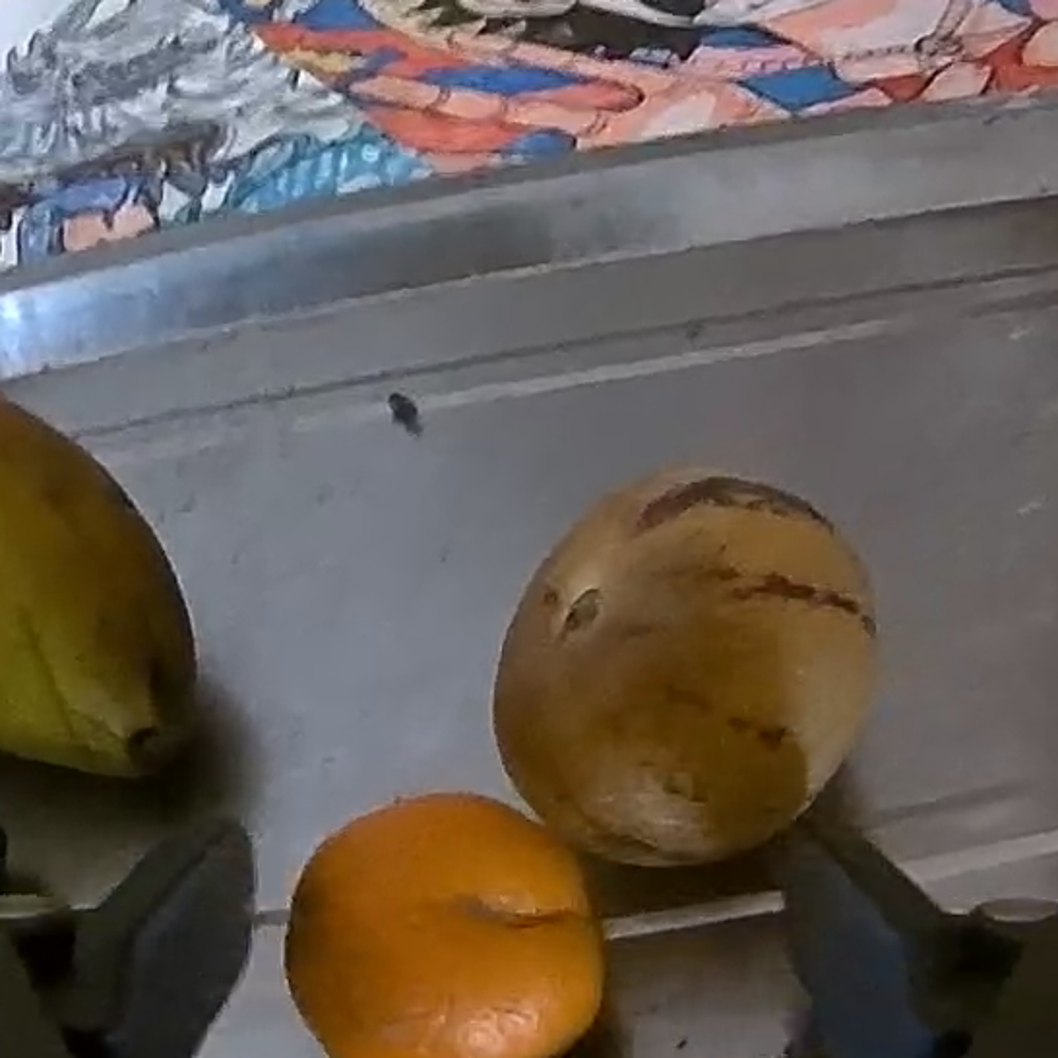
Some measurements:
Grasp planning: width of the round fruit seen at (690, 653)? 4.5 cm
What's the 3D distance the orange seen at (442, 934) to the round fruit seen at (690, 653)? 4.2 cm
